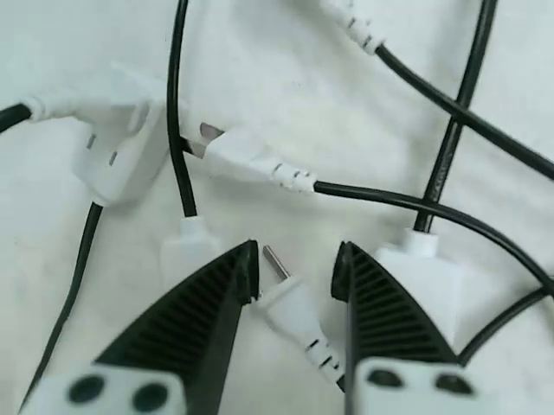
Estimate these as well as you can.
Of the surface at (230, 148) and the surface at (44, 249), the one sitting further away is the surface at (44, 249).
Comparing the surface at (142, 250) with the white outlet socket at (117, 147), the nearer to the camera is the white outlet socket at (117, 147).
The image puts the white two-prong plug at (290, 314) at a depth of 14.0 cm.
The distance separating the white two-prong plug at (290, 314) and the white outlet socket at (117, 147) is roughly 9.1 cm.
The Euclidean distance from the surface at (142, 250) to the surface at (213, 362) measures 9.7 cm.
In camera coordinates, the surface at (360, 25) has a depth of 13.4 cm.
